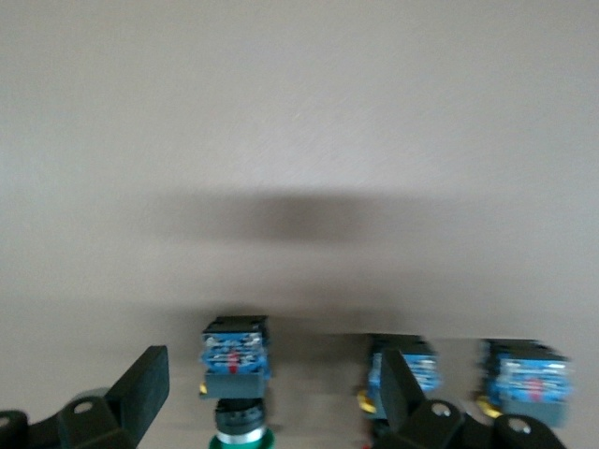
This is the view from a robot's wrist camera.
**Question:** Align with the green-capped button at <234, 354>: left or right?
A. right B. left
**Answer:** B. left

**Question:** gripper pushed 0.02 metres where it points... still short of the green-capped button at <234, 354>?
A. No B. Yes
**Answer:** B. Yes

